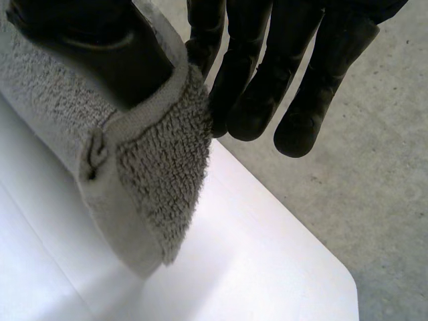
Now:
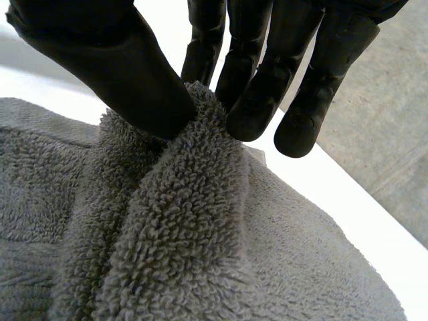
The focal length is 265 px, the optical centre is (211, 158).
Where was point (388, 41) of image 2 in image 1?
out of view
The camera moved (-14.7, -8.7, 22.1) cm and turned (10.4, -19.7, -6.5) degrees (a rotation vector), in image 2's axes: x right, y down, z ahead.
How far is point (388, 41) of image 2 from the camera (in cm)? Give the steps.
In image 1: out of view, so can't triangulate
Depth ≈ 55.9 cm
